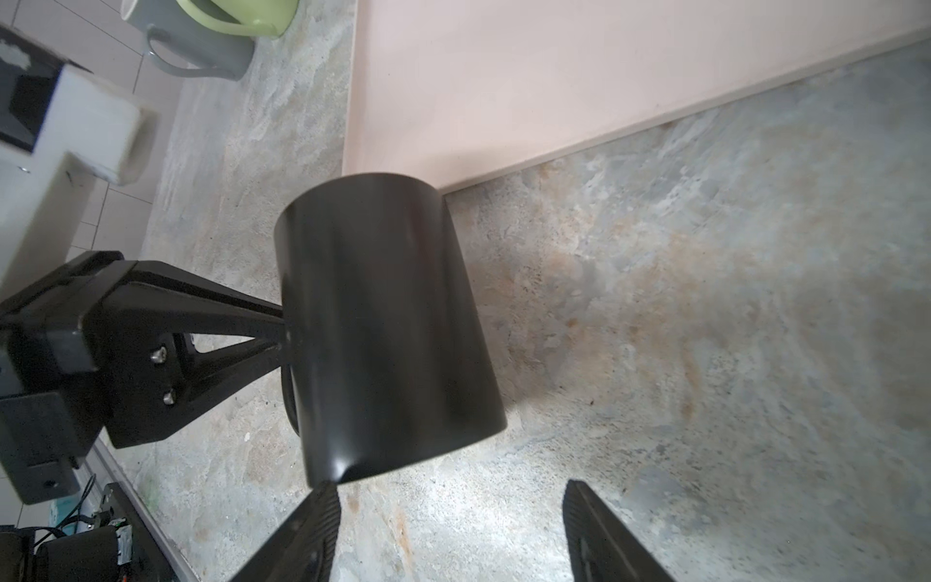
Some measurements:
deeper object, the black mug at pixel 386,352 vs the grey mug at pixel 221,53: the grey mug
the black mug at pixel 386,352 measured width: 0.08 m
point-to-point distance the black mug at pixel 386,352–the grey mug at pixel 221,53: 0.48 m
